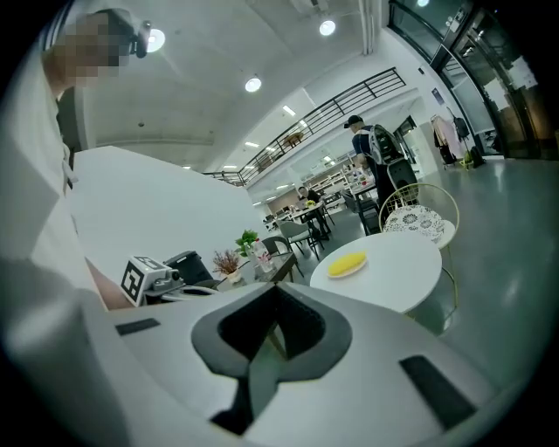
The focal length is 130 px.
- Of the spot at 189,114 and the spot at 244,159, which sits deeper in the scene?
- the spot at 244,159
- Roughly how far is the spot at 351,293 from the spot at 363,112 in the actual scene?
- 5.11 meters
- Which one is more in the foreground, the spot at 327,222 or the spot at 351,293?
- the spot at 351,293
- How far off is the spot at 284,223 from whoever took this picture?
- 2.16 meters
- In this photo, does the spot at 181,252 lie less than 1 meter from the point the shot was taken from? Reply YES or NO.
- NO
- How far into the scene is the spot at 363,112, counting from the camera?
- 2.99 meters
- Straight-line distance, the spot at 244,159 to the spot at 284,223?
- 5.18 meters
